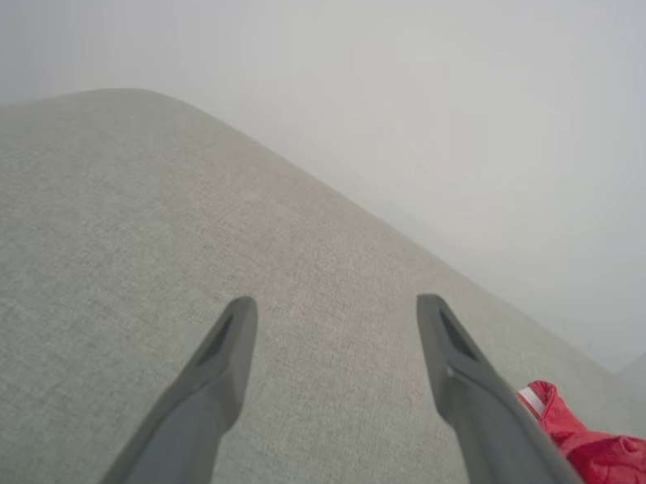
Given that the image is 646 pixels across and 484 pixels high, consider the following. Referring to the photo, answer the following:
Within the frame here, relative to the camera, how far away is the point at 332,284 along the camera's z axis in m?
0.325

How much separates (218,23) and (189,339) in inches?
23.32

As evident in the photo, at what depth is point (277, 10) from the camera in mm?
631

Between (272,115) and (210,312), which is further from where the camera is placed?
(272,115)

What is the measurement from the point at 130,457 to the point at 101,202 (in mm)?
255

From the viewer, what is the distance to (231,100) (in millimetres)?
704

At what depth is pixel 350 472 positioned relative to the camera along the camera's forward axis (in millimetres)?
210

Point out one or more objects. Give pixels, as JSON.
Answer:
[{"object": "garment", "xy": [607, 464]}]

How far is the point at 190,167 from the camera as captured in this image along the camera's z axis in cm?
36.9

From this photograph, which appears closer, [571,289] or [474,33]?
[474,33]

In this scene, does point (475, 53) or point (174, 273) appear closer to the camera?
point (174, 273)

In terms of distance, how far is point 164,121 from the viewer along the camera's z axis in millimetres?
431

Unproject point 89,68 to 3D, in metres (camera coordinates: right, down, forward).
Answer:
(-0.404, -0.302, 0.731)

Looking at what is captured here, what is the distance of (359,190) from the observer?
725 millimetres

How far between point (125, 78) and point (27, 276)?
623mm

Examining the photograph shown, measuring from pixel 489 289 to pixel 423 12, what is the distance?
0.484 m

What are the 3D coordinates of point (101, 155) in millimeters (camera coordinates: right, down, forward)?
(-172, -67, 326)

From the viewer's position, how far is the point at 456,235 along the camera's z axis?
2.370ft
